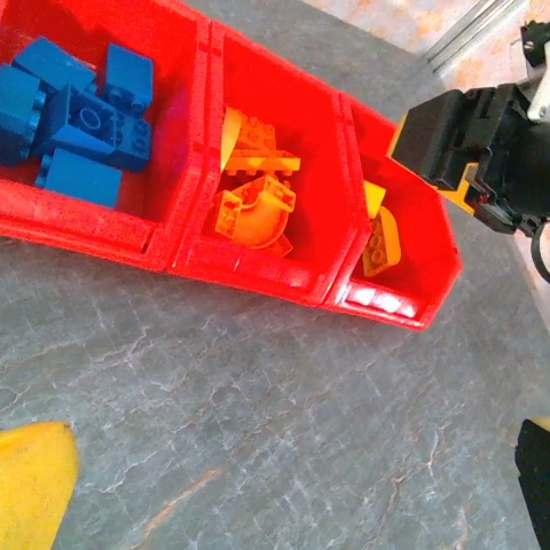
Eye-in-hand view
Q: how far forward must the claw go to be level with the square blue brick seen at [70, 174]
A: 18.6 centimeters
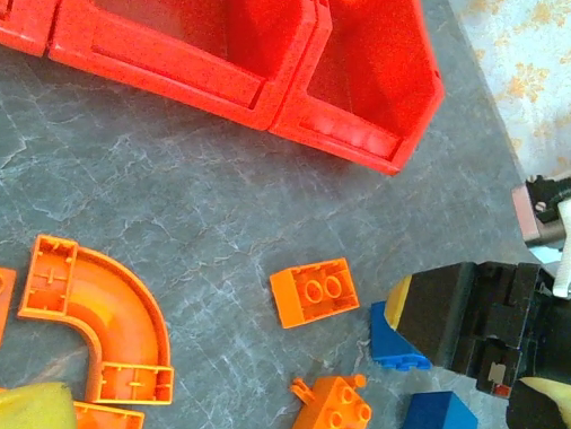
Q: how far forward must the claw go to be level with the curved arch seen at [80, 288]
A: 8.9 centimeters
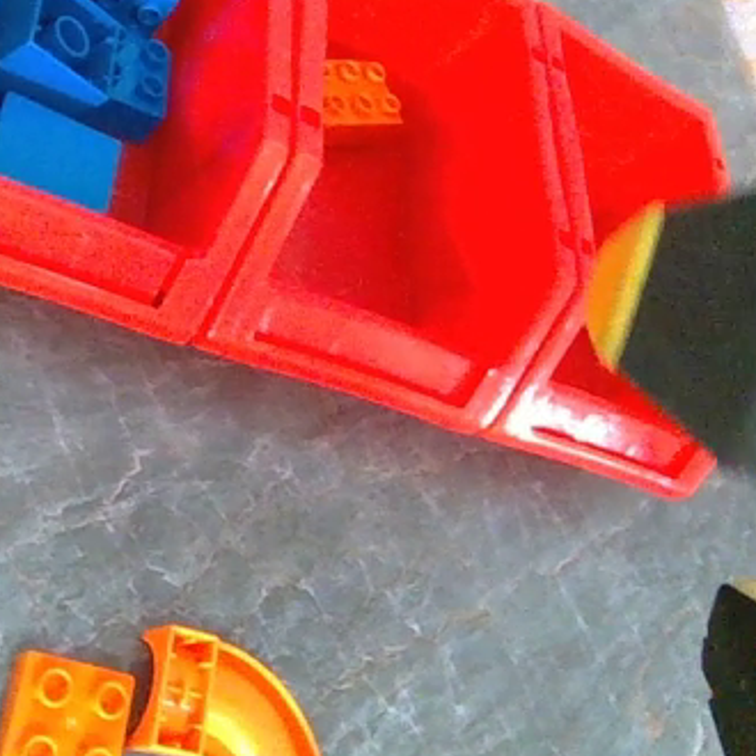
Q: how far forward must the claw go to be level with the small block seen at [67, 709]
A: 9.3 centimeters
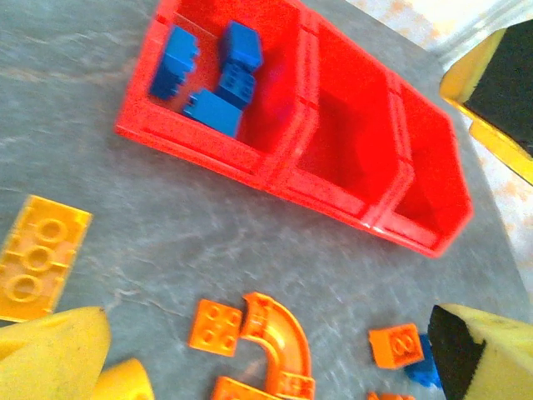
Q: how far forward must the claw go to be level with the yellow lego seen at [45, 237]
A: 8.1 centimeters
